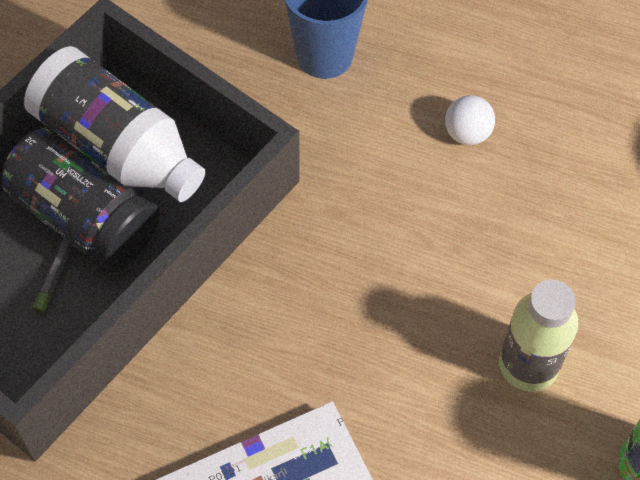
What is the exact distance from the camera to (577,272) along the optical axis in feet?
3.42

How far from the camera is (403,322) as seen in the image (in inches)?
40.26

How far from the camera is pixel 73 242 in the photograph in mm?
1010

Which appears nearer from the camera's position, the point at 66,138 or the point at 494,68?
the point at 66,138

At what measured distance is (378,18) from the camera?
115.5 cm

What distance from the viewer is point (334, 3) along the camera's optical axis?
1.11 metres

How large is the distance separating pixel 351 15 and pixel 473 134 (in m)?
0.14

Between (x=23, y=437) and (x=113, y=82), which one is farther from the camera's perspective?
(x=113, y=82)

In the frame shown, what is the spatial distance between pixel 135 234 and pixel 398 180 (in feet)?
0.71

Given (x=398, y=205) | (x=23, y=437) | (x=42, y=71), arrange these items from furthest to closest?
(x=398, y=205) > (x=42, y=71) > (x=23, y=437)

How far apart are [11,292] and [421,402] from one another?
12.65 inches

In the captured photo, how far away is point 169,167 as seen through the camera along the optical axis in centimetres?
98.1

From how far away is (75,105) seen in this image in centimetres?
98.4

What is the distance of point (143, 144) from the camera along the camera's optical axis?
3.191 feet

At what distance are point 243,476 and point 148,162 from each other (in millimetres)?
234

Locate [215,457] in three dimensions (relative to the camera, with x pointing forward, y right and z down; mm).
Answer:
(953, -74, 153)

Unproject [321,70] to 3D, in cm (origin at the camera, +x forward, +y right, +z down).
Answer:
(111.2, 0.1, -14.0)
